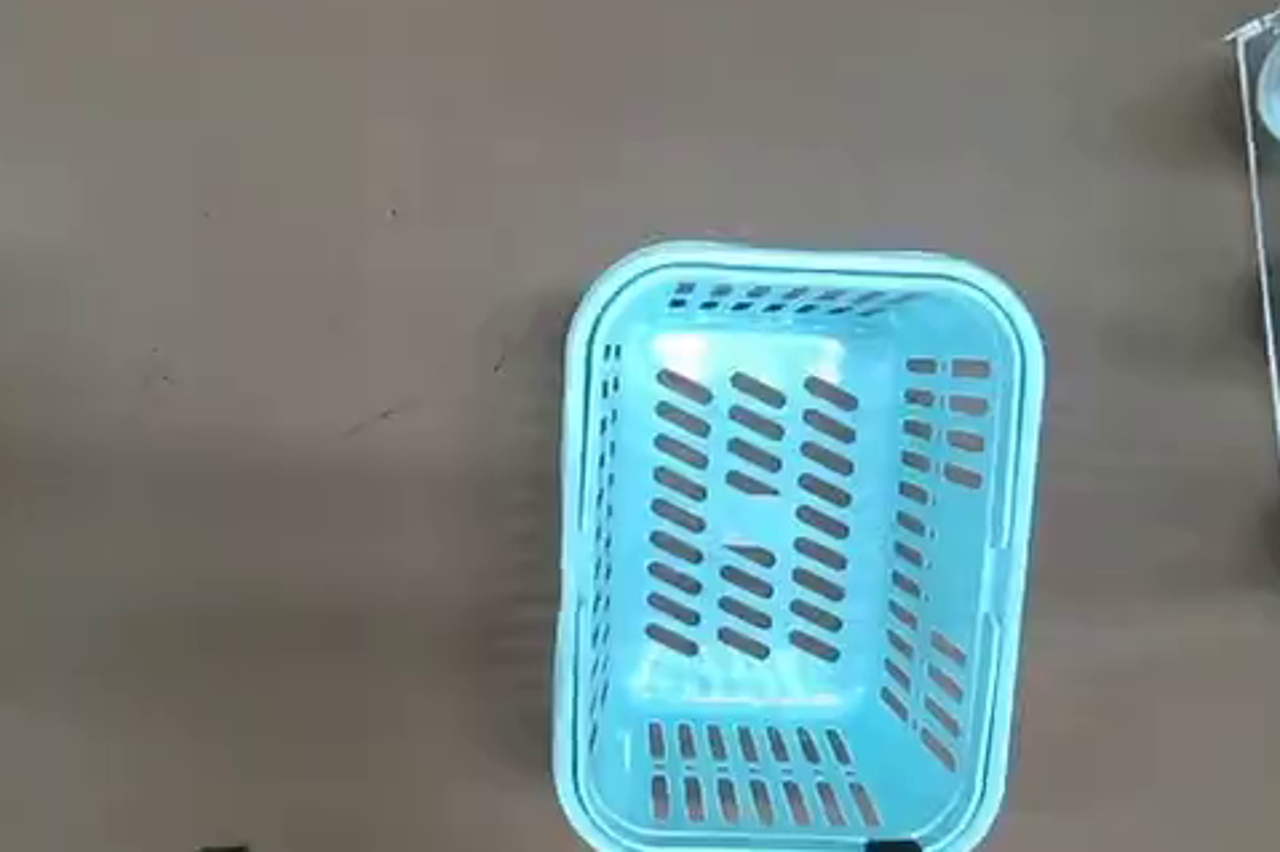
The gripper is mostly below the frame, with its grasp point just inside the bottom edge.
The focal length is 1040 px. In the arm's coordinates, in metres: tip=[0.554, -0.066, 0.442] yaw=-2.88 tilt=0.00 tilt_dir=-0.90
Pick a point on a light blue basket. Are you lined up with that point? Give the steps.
Light blue basket: pixel (803, 428)
Going straight down, the gripper lands at: (613, 507)
Offset right in the image ≈ 0.106 m
Offset up in the image ≈ 0.039 m
Image right, in the arm's axes = (cos(yaw), sin(yaw)) = (cos(-2.88), sin(-2.88)) = (-0.966, -0.259)
Image up, in the arm's axes = (-sin(yaw), cos(yaw)) = (0.259, -0.966)
Move = offset right · image right + offset up · image up = 0.106 · (-0.966, -0.259) + 0.039 · (0.259, -0.966) = (-0.092, -0.065) m
Target = tip + move = (0.554, -0.066) + (-0.092, -0.065) = (0.462, -0.131) m
Distance to move = √((-0.092)² + (-0.065)²) = 0.113 m
Lined up (within 0.02 m)? 0.113 ≥ 0.02, so no
